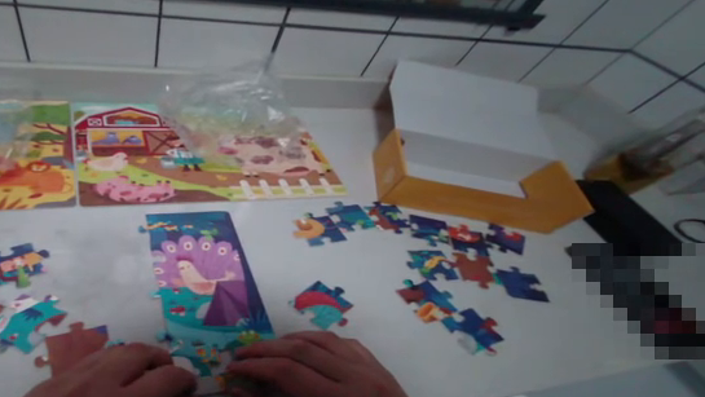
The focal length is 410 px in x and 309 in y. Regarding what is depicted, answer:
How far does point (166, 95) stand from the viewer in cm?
47.2

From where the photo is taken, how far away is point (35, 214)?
32.3cm

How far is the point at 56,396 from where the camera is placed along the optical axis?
0.577 feet

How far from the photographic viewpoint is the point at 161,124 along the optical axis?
49.4 centimetres

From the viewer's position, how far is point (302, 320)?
359mm

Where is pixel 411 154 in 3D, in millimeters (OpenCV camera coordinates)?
(69, -76, 609)

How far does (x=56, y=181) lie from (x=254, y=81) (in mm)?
306

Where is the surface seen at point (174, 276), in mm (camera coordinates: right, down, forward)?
(-152, 92, 335)

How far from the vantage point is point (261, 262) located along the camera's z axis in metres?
0.389

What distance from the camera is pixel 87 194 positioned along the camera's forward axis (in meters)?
0.365

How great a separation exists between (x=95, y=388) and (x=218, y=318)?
0.140 m

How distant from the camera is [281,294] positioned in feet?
1.213

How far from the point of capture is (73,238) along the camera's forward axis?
1.056ft

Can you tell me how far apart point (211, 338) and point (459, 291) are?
263 mm

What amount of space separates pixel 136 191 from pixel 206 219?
0.085 m

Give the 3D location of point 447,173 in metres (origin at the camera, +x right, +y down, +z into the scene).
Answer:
(0.117, -0.042, 0.633)
